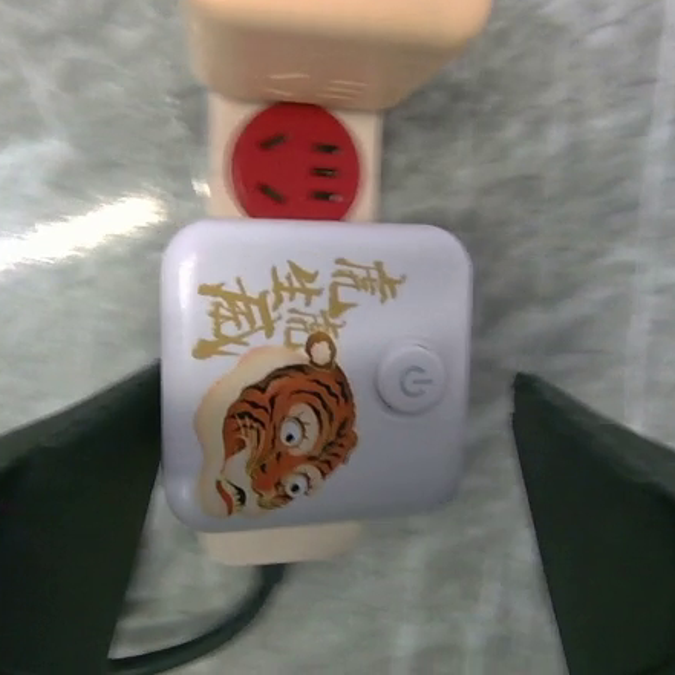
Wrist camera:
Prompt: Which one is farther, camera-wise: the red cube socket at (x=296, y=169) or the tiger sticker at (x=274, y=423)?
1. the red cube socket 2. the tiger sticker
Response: 1. the red cube socket

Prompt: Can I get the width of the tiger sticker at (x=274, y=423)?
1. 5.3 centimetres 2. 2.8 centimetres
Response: 2. 2.8 centimetres

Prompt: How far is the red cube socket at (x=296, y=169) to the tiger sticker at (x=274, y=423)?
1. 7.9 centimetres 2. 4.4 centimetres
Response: 1. 7.9 centimetres

